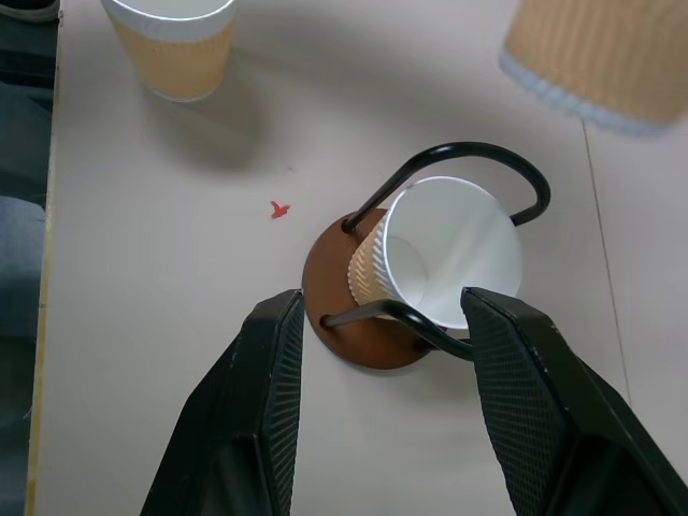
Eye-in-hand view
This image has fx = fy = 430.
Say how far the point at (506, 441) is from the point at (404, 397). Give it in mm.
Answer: 210 millimetres
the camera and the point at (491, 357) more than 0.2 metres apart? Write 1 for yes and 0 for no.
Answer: 0
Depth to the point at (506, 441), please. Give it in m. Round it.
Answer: 0.08 metres
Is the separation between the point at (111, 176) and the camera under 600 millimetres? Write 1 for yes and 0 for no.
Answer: 1
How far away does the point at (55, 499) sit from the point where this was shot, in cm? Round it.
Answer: 22 centimetres
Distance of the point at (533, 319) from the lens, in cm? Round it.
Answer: 8 centimetres
